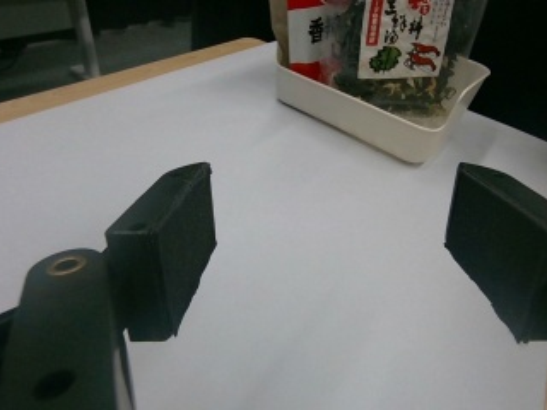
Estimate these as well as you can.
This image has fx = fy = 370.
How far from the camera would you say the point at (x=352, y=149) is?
419 mm.
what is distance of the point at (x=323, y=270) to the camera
284 mm.
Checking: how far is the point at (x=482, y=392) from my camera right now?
223 mm.
